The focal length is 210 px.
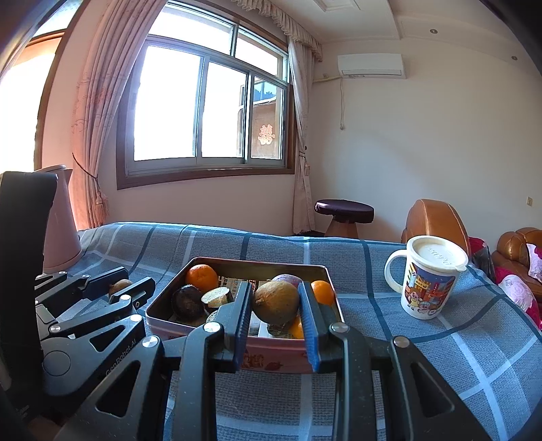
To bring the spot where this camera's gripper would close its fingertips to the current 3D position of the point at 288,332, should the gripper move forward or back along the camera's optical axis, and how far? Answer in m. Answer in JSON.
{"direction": "forward", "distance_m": 0.081}

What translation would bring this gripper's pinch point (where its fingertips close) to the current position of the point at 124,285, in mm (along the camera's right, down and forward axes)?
(-126, 7, 10)

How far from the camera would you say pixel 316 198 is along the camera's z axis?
255.6 centimetres

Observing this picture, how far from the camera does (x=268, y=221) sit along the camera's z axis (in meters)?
2.13

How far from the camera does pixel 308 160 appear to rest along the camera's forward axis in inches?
97.58

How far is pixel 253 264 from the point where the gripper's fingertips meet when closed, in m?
0.17

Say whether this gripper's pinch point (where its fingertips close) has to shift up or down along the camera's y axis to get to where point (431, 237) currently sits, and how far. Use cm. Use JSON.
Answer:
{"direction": "up", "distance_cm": 3.0}

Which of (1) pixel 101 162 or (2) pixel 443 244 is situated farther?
(1) pixel 101 162

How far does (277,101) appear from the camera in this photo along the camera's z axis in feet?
6.48

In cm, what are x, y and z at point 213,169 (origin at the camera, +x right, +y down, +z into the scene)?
(-44.6, -47.5, 145.7)

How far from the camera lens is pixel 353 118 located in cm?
202.5

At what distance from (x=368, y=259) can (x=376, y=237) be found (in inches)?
86.41

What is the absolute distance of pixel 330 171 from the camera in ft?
7.79

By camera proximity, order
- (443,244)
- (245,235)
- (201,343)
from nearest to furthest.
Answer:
(201,343) < (443,244) < (245,235)

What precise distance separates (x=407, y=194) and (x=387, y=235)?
530 mm

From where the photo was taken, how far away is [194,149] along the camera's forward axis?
4.467ft

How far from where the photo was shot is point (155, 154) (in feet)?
3.77

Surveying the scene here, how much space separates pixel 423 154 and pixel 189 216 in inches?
91.61

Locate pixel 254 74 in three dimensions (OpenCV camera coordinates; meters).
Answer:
(-0.175, -1.519, 1.563)

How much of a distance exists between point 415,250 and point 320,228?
2339 mm

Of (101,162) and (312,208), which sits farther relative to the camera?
(312,208)

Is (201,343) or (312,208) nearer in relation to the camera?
(201,343)

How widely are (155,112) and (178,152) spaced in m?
0.36

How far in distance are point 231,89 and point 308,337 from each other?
1.95m

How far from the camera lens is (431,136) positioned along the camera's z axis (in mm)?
1552

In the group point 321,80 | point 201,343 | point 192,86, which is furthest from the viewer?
point 321,80

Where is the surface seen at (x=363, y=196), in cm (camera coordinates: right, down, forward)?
(104.4, -42.5, 223.0)
